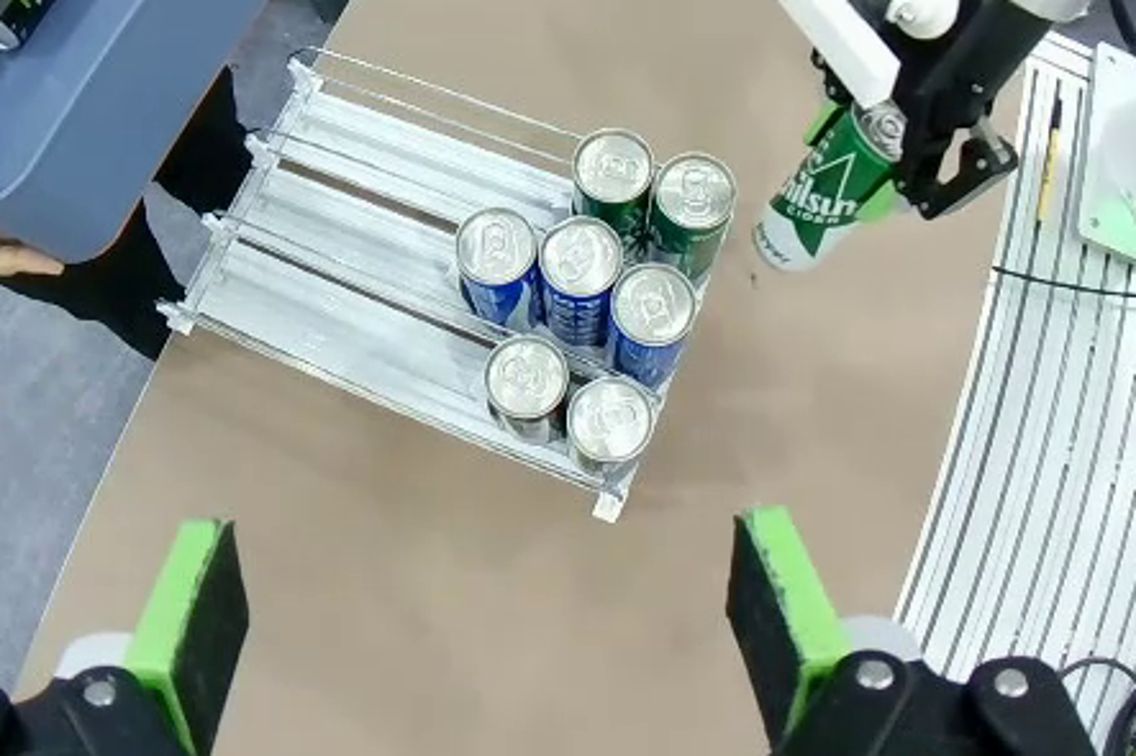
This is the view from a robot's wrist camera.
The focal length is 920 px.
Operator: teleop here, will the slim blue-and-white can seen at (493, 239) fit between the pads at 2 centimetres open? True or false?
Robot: false
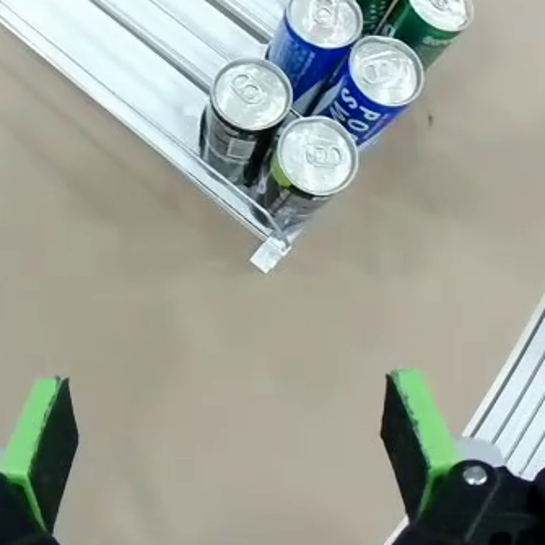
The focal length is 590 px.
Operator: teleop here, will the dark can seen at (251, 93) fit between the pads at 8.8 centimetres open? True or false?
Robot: true
